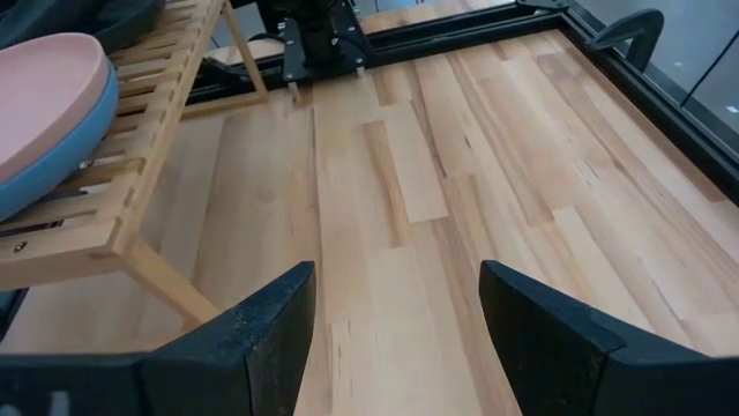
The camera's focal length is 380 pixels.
Q: By how much, and which way, is the blue plate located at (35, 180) off to the side of the gripper?
(A) right: 19.4 centimeters
(B) left: 19.4 centimeters
A: B
Q: Estimate the distance from the camera to the blue plate.
(A) 37.0 centimeters
(B) 20.5 centimeters
(C) 67.0 centimeters
A: B
